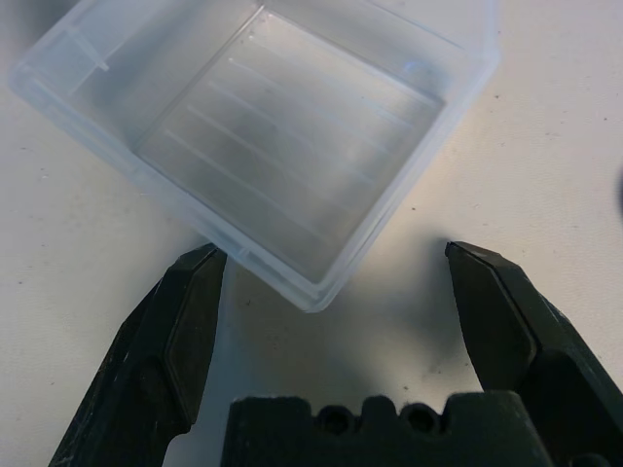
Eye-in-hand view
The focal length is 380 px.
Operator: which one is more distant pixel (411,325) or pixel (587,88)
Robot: Pixel (587,88)
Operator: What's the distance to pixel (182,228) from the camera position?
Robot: 15 centimeters
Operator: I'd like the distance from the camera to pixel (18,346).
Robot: 14 centimeters
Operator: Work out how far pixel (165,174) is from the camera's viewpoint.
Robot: 16 centimeters
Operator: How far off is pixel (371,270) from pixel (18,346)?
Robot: 14 centimeters
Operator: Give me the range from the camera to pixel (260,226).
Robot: 15 centimeters
